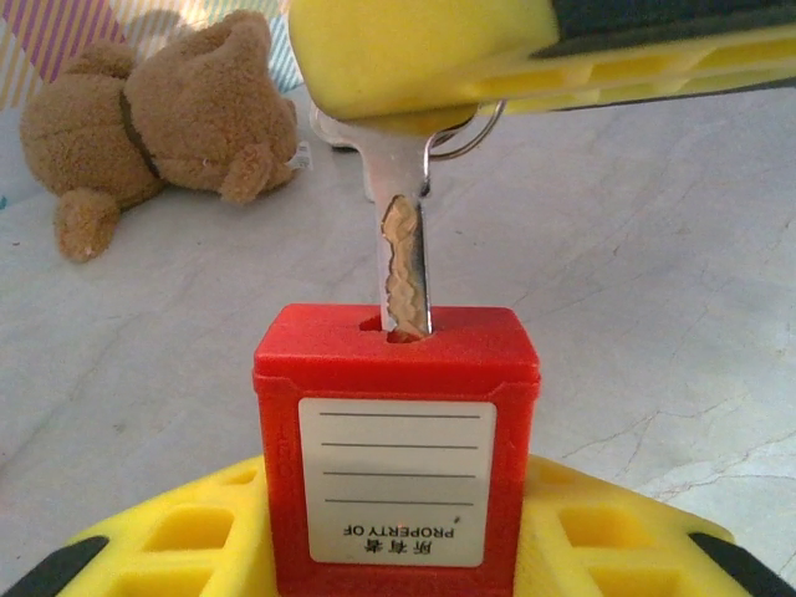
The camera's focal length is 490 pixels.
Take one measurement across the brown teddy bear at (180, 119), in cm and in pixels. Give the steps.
Actual size ≈ 21.9 cm
Edges: (32, 173), (275, 85)
Apparent size = √((275 − 32)² + (173 − 85)²) = 258 px
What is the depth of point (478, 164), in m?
0.422
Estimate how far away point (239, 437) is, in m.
0.258
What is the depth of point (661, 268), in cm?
30.7
